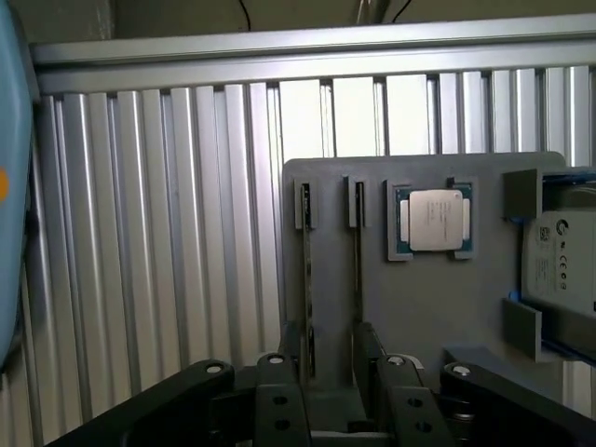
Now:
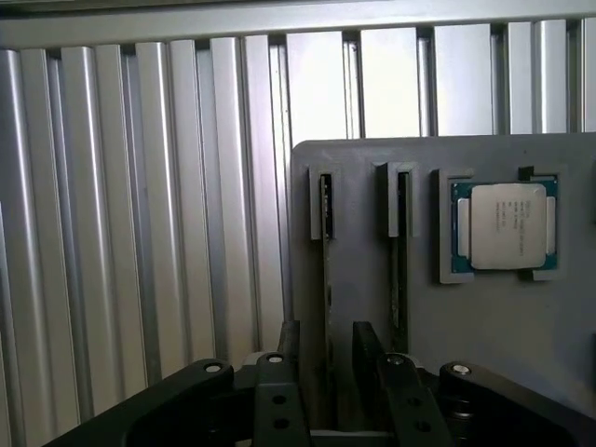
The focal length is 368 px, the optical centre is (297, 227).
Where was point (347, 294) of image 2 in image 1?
[323, 269]
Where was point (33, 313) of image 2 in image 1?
[94, 284]
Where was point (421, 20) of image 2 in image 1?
[376, 71]
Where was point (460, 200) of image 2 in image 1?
[402, 201]
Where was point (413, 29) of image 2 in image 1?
[370, 78]
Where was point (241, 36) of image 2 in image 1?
[247, 83]
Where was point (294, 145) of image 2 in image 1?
[285, 162]
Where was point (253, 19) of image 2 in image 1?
[255, 70]
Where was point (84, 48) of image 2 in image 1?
[133, 92]
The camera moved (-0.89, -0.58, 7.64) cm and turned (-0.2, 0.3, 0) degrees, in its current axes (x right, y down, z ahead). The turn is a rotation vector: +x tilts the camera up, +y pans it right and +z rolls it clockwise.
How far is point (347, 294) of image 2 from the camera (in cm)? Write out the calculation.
In image 1: (323, 269)
Lens distortion: small
With the camera's turn undone = (323, 269) rotated by (0.2, -0.3, 0) degrees = (321, 268)
Disparity in x = 321 − 347 = -26 px
Pixels from centre = 321 − 297 = 24 px
Depth = (focal length × move right − pixels from centre × move ahead) / disparity = (368 × (-0.89) − 24 × 7.64) / (-26) = (-327.52 − 183.36) / (-26) = -510.88 / (-26) = 19.6 cm
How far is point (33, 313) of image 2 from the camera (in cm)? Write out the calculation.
In image 1: (94, 284)
Lens distortion: small
With the camera's turn undone = (94, 284) rotated by (0.2, -0.3, 0) degrees = (92, 283)
Disparity in x = 92 − 33 = 59 px
Pixels from centre = 92 − 297 = -205 px
Depth = (focal length × move right − pixels from centre × move ahead) / disparity = (368 × (-0.89) − (-205) × 7.64) / 59 = (-327.52 − (-1566.2)) / 59 = 1238.68 / 59 = 21.0 cm
